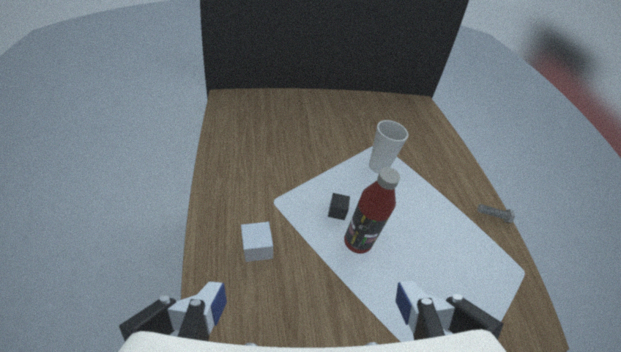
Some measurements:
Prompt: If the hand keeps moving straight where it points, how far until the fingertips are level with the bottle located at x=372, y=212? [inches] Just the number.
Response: 10.8

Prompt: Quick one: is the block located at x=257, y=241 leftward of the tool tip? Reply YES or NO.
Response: YES

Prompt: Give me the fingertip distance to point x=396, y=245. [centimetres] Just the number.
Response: 42.3

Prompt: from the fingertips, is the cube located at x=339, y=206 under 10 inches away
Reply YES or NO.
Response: NO

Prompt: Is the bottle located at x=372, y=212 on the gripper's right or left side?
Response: right

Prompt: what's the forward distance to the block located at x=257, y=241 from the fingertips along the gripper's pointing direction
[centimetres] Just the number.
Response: 29.5

